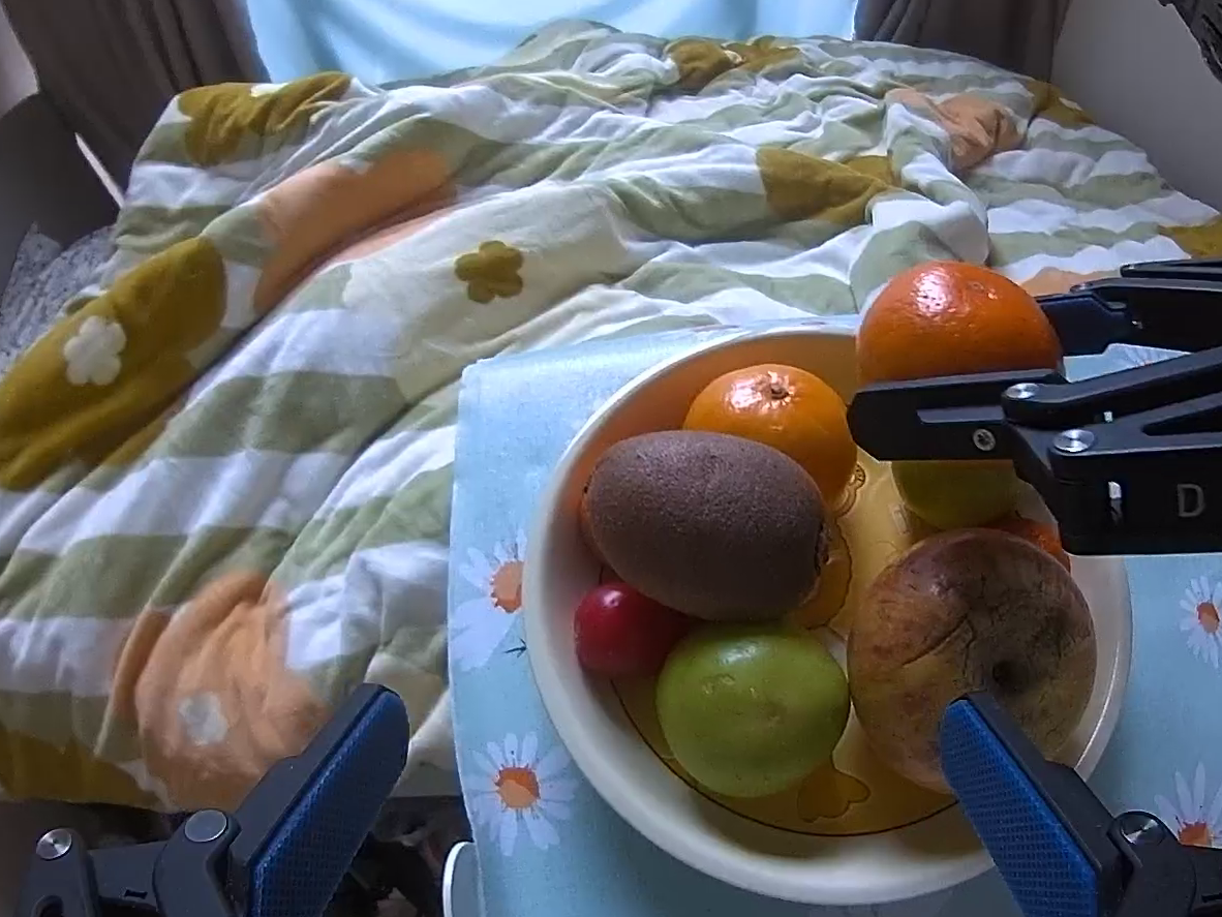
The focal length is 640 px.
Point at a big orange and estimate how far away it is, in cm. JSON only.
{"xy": [942, 318], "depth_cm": 14.4}
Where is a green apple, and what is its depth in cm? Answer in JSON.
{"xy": [753, 701], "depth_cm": 14.7}
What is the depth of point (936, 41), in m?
1.042
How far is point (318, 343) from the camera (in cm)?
48.4
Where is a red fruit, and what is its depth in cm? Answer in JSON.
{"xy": [620, 631], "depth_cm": 17.9}
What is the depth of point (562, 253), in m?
0.563
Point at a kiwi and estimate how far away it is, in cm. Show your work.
Location: (712, 524)
Edges: (583, 503), (825, 547)
Apparent span = √((825 - 583)² + (547 - 503)²) = 246 px
Actual span ≈ 6.4 cm
Distance from the camera = focal length · actual span / apparent span = 640 · 6.4 / 246 = 16.7 cm
